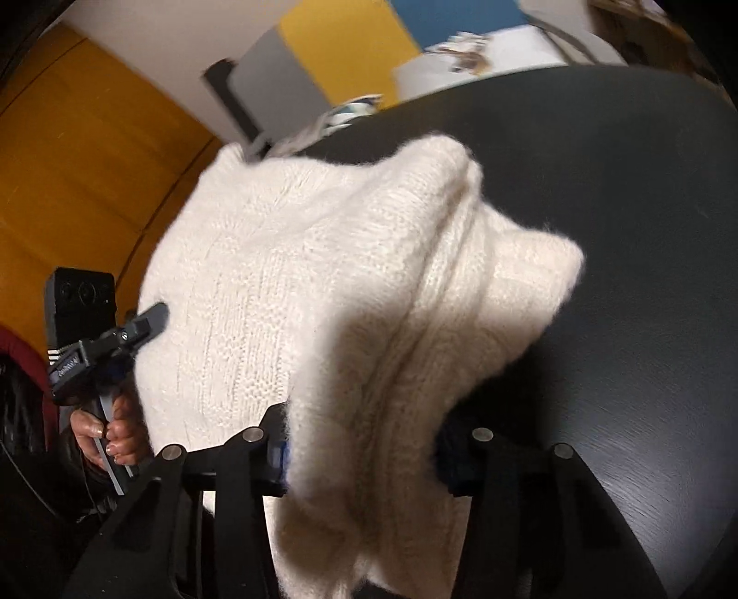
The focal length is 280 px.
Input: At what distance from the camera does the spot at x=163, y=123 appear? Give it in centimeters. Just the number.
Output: 107.7
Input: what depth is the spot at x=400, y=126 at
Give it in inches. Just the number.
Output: 12.7
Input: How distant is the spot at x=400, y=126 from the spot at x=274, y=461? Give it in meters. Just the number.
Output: 0.391
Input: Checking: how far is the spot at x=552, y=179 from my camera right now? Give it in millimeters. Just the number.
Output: 166
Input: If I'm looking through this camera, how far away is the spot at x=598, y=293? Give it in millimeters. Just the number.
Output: 120
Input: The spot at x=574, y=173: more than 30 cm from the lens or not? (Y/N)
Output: N
